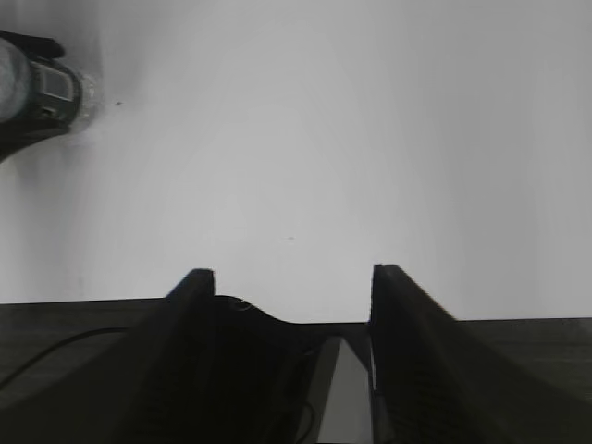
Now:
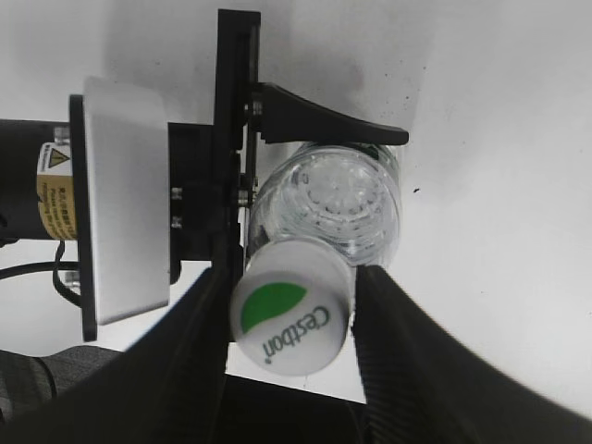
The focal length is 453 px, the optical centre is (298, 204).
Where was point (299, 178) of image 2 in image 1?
out of view
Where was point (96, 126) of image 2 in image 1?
out of view
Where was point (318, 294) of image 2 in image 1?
out of view
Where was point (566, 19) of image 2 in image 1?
out of view
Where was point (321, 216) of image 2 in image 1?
out of view
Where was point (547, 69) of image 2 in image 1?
out of view
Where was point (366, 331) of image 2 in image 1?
on the gripper
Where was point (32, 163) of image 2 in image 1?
out of view
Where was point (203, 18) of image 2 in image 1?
out of view
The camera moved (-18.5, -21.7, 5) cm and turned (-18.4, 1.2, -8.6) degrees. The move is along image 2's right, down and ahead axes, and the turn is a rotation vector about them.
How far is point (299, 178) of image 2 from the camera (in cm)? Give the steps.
Match in image 1: out of view, so can't triangulate
Depth by eye ≈ 18.1 cm
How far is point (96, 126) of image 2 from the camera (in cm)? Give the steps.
Match in image 1: out of view, so can't triangulate
Depth by eye ≈ 12.2 cm
